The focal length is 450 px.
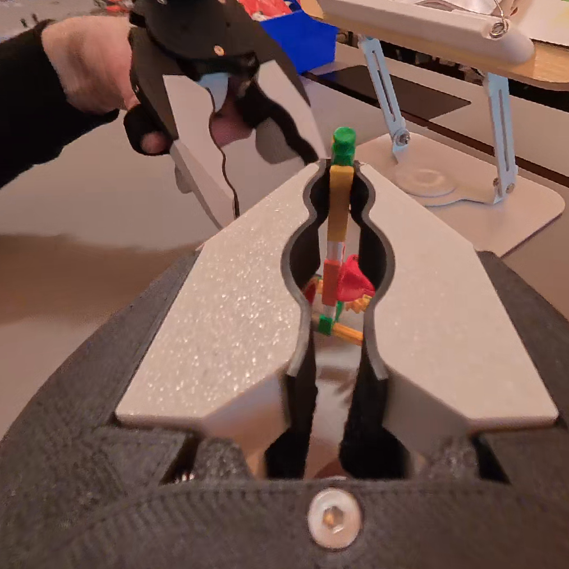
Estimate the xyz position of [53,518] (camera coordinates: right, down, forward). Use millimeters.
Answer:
(-26, 26, 62)

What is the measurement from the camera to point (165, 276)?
3.63 inches

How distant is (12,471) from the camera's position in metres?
0.07

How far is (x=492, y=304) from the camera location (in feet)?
0.26

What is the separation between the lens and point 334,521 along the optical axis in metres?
0.06

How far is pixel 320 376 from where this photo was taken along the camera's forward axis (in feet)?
0.96

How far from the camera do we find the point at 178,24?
254mm

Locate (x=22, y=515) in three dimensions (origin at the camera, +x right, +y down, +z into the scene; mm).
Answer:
(-30, 26, 63)

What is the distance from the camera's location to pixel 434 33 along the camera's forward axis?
27.2 centimetres

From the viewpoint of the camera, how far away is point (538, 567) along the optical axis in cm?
4.9

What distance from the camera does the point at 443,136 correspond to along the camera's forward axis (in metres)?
0.51
